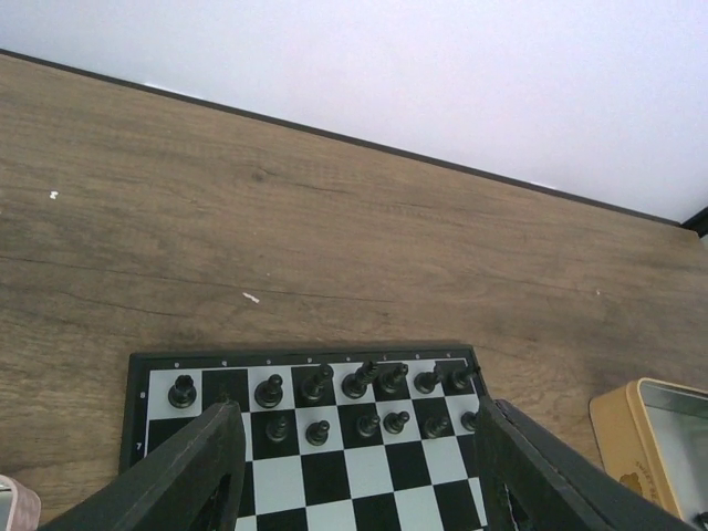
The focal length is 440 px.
which direction should the robot hand go, and how much, to face the board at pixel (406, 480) straight on
Give it in inches. About 1.3 in right and 7.6 in down.
With 9 in more along my pointing direction, would I still be short of the black pawn at pixel (183, 393)? Answer yes or no. No
camera to the board distance pls
Give it in inches. 12.1 in.
L/R offset to the black pawn at pixel (183, 393) from the tips? Give it in inches. Roughly 4.4 in left.
